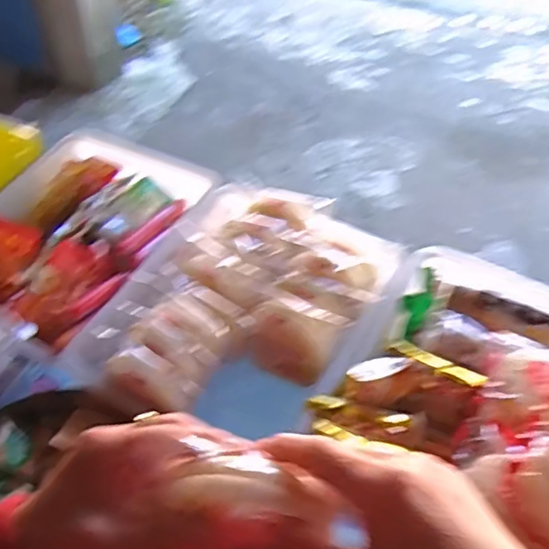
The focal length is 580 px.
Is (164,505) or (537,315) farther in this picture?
(537,315)

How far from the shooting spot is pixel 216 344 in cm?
53.6

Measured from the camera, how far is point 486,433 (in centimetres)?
47.7

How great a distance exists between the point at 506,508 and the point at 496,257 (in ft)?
6.01

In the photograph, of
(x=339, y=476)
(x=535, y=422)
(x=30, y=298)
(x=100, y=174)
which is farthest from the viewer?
(x=100, y=174)

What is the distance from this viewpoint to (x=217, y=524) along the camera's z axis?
274 mm

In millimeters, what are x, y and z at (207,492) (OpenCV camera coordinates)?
(-33, 101, 264)

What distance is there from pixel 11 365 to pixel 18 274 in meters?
0.14

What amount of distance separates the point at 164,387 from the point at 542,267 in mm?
1815

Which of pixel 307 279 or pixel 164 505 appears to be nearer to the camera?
pixel 164 505

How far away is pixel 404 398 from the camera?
0.54 m

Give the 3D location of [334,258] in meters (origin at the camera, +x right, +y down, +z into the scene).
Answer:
(0.057, -0.016, 0.631)

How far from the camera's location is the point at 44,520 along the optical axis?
10.47 inches

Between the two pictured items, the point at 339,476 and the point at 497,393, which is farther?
the point at 497,393

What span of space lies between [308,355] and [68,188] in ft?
1.35

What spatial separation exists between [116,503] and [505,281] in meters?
0.53

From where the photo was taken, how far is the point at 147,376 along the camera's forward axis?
51.4 centimetres

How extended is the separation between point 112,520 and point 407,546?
13.3cm

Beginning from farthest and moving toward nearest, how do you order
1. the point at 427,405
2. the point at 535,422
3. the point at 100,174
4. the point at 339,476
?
the point at 100,174
the point at 427,405
the point at 535,422
the point at 339,476

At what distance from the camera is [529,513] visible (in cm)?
43.0

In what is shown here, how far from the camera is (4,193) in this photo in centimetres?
71.7

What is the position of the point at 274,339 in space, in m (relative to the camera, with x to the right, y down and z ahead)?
(-0.005, 0.063, 0.562)

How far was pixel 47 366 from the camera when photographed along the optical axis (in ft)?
1.97
